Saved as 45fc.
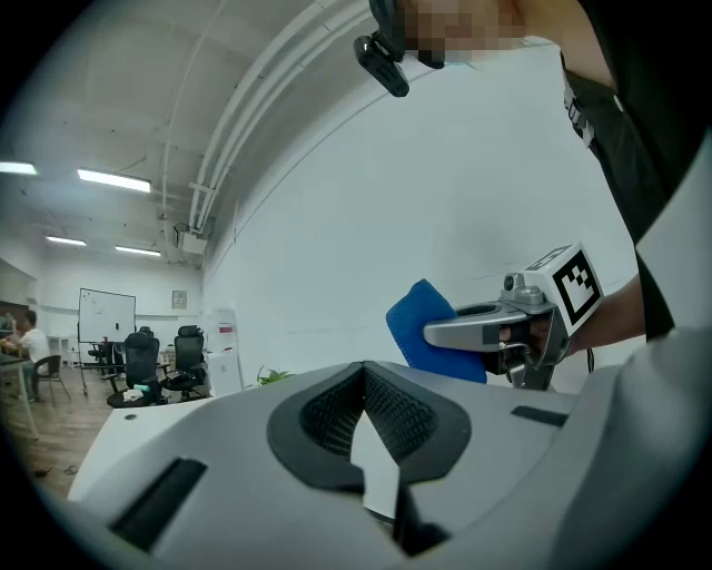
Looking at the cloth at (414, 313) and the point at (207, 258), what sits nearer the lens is the cloth at (414, 313).
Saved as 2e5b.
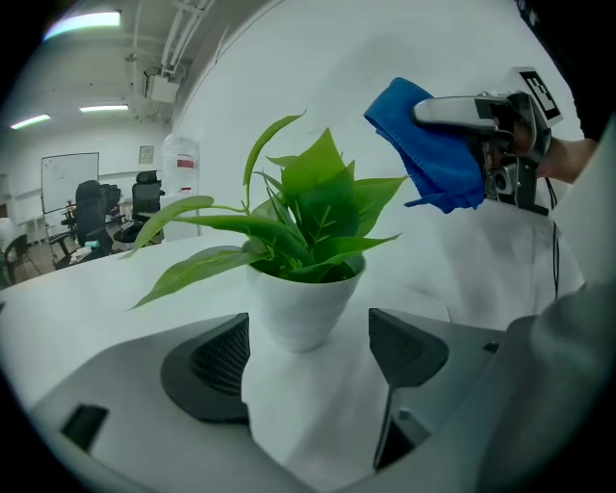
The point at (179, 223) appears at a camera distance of 0.91 meters.
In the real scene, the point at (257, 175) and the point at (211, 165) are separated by 0.56 meters, point to point.
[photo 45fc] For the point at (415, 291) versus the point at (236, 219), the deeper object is the point at (236, 219).
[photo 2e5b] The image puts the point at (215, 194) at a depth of 0.75 meters.
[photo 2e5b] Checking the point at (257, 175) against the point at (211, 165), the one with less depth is the point at (257, 175).
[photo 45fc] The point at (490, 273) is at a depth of 0.36 meters.
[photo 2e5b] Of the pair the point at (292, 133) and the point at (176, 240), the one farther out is the point at (176, 240).
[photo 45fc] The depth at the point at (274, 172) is 1.24 meters.
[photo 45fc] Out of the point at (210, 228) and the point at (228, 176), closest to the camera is the point at (228, 176).
